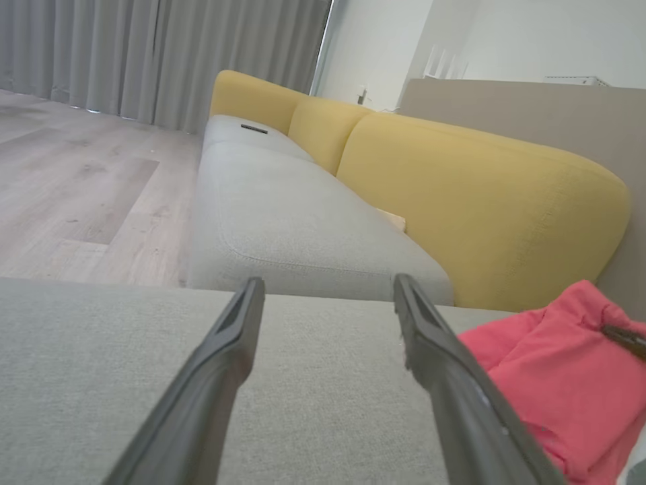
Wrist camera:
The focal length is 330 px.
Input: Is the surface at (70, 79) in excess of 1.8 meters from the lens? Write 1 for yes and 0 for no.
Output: 1
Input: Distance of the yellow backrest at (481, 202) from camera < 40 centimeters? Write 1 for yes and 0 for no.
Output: 0
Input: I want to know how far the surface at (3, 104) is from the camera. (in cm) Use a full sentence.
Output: Along the camera's viewing axis, the surface at (3, 104) is 233.0 centimeters out.
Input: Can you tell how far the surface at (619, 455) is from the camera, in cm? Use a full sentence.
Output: The surface at (619, 455) appears at a camera distance of 23.9 centimeters.
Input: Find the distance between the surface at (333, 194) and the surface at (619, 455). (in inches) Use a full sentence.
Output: From the surface at (333, 194) to the surface at (619, 455) it is 34.7 inches.
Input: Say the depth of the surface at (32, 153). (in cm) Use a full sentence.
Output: From the viewpoint of this photo, the surface at (32, 153) is 162.9 centimeters away.
